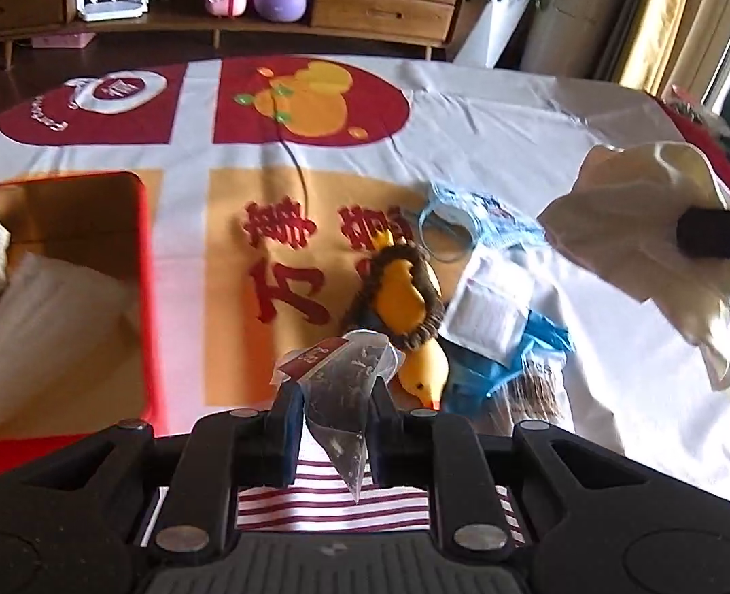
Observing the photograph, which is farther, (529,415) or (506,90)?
(506,90)

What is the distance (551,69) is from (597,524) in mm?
2069

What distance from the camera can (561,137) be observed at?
0.580 metres

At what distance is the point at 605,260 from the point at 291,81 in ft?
1.486

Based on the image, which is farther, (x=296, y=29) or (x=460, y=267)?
(x=296, y=29)

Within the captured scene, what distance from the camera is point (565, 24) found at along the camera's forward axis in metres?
1.621

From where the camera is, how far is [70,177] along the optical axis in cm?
27.7

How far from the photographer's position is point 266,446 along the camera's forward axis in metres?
0.094

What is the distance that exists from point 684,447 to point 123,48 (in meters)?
1.939

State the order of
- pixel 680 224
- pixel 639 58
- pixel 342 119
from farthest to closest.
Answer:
pixel 639 58, pixel 342 119, pixel 680 224

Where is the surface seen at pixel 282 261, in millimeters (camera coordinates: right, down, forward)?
(-56, -24, 341)

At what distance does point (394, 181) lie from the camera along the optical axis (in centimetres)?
44.3

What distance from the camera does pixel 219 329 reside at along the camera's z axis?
0.988 feet

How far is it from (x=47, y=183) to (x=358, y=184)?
251 mm

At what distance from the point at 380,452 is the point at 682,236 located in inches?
5.71

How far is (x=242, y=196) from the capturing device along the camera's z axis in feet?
1.277

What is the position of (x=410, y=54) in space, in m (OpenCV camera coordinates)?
(0.179, -0.885, 1.722)

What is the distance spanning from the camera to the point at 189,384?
10.72 inches

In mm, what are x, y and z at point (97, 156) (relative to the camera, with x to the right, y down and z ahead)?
(-233, -122, 390)

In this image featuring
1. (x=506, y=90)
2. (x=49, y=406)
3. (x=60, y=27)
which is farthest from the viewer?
(x=60, y=27)

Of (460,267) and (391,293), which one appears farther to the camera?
(460,267)

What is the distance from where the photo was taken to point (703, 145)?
22.34 inches

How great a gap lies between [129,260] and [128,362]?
0.273 feet
